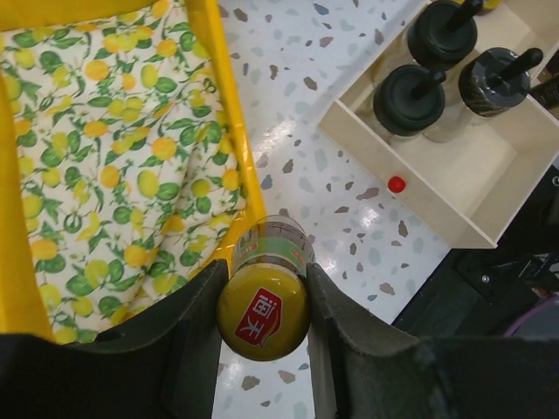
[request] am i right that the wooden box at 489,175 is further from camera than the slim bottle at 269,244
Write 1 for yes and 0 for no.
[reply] 1
